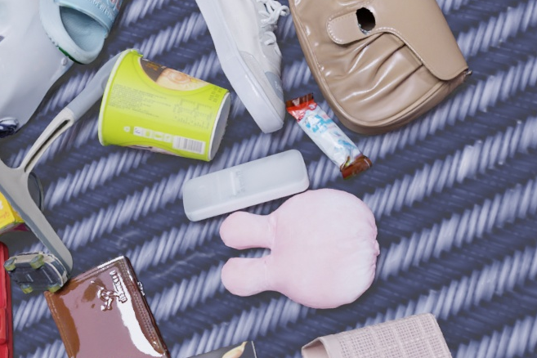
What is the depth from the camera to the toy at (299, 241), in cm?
76.1
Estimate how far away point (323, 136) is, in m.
0.783
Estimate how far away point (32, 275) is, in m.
0.802
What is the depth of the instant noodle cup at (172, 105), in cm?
82.1
